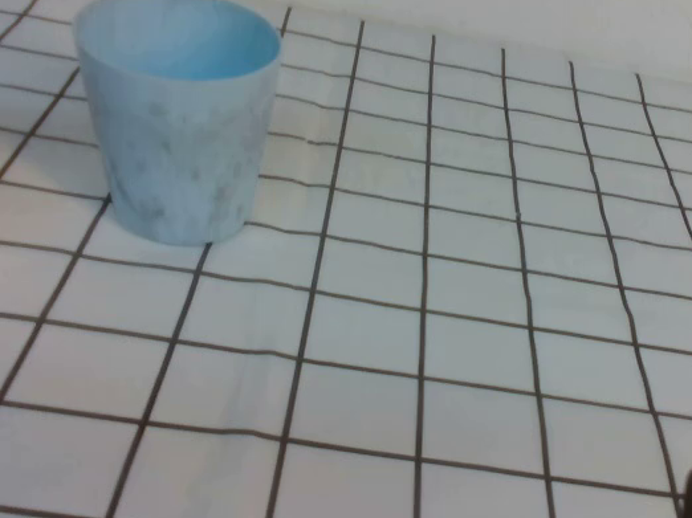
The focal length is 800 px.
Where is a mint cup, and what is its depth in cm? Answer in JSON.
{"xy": [180, 66], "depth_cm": 35.5}
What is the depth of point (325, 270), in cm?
36.4
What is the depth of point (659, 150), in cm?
51.6
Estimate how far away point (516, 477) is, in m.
0.302
